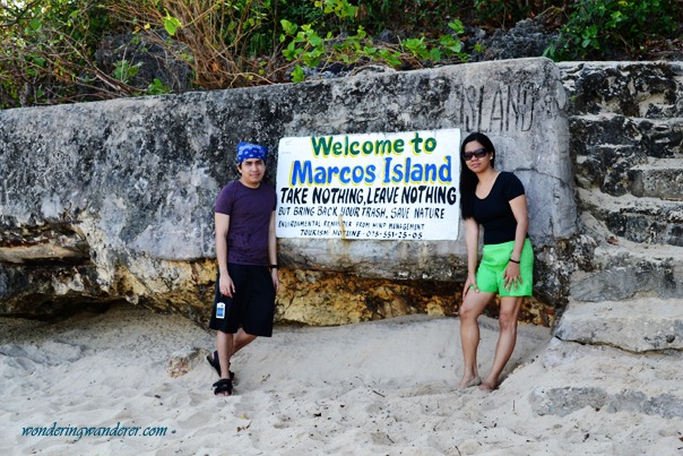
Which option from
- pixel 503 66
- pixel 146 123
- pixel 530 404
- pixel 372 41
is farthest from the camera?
pixel 372 41

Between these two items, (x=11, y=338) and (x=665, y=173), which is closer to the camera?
(x=665, y=173)

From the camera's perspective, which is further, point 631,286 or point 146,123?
point 146,123

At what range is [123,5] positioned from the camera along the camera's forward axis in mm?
6496

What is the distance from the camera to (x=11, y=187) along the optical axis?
215 inches

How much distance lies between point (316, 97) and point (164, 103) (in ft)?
3.74

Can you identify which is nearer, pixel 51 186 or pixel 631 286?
pixel 631 286

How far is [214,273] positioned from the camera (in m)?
4.92

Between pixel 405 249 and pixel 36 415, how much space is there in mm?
2386

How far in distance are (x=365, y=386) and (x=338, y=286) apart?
31.6 inches

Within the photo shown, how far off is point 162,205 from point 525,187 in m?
2.42

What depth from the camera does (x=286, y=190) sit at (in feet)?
15.4

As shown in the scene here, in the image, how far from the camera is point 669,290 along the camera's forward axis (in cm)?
387

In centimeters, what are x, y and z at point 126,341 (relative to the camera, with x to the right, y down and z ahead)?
(-165, 86, 561)

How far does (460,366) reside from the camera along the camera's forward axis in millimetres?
4289

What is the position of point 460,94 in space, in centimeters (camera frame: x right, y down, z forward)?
(70, -78, 431)

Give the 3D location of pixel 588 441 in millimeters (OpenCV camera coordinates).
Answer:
(1069, 924, 3172)

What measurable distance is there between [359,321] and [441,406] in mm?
1276

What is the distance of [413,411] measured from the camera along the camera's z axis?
3.72 metres

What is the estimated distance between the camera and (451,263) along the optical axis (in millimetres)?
4293

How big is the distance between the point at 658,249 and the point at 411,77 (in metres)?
1.72

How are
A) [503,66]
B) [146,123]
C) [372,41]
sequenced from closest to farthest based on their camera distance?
[503,66] < [146,123] < [372,41]

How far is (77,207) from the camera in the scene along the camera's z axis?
5230 millimetres
